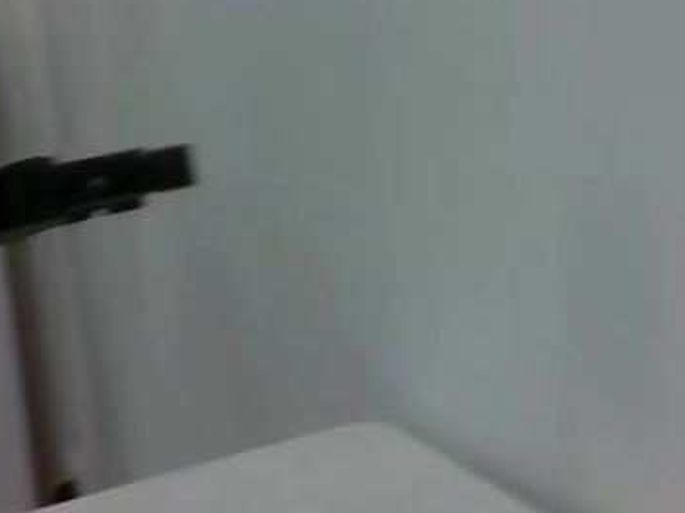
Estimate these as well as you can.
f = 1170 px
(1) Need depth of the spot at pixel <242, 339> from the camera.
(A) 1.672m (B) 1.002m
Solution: B
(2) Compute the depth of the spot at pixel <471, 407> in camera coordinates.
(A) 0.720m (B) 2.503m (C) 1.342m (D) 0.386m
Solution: A
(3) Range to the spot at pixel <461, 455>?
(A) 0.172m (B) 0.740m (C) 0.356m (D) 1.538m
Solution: B
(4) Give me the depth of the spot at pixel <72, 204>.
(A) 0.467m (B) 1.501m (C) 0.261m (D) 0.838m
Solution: A
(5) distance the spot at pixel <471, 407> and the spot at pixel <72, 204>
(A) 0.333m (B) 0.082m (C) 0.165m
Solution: A
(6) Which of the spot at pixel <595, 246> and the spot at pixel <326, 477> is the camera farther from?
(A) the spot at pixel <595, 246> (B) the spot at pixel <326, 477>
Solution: B
